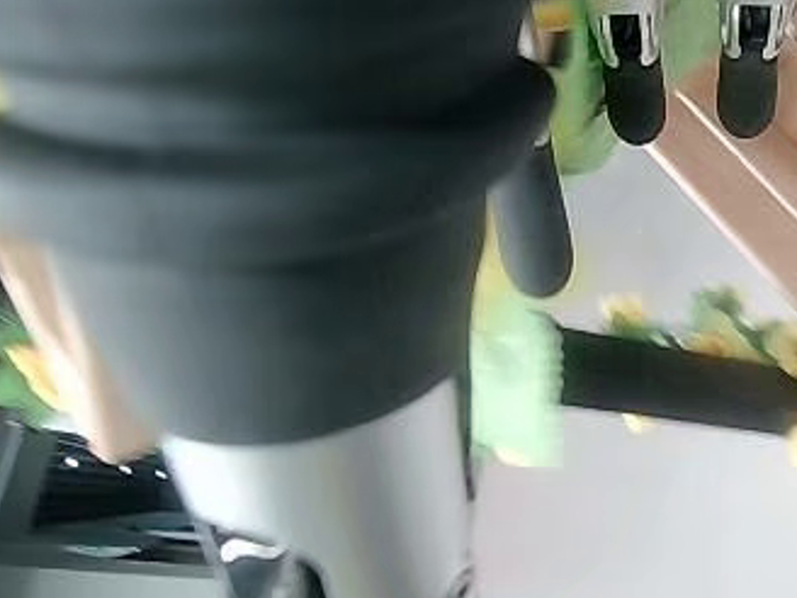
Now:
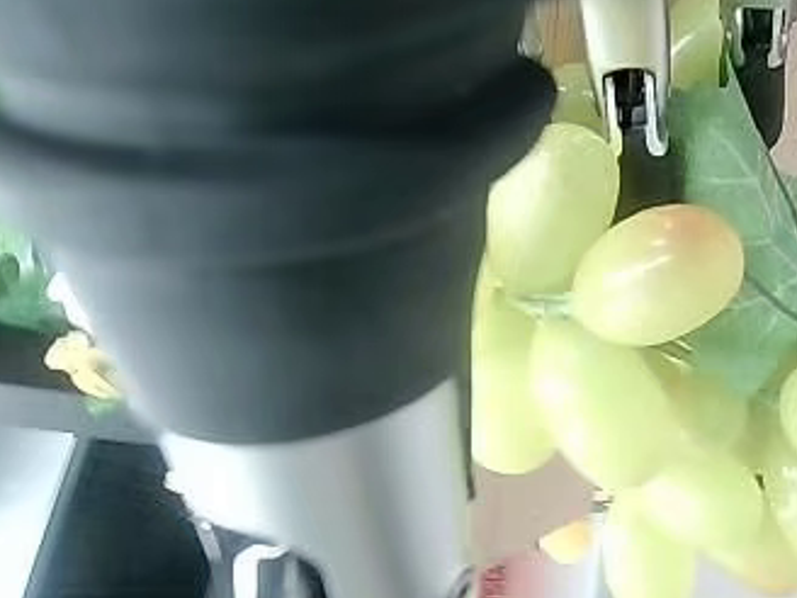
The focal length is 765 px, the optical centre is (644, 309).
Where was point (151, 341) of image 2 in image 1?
on the gripper
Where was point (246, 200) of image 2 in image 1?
on the gripper
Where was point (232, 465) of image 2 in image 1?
on the gripper
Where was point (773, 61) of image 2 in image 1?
on the gripper
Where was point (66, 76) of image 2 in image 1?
on the gripper
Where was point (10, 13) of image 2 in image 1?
on the gripper
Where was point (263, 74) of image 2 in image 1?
on the gripper
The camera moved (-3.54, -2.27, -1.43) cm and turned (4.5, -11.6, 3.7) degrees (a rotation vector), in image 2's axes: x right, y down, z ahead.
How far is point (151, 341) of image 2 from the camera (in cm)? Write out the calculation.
Same point in image 1: it moves with the camera, so can't triangulate
Estimated depth ≈ 5.9 cm
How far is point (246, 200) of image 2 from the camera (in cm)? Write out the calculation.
Same point in image 1: it moves with the camera, so can't triangulate
Estimated depth ≈ 5.3 cm
